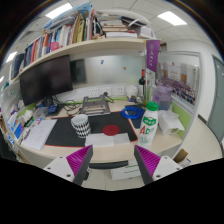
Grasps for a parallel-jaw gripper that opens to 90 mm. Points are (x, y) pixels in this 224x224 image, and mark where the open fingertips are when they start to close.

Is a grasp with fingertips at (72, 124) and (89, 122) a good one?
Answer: Yes

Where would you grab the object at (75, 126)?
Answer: [[72, 126], [89, 120]]

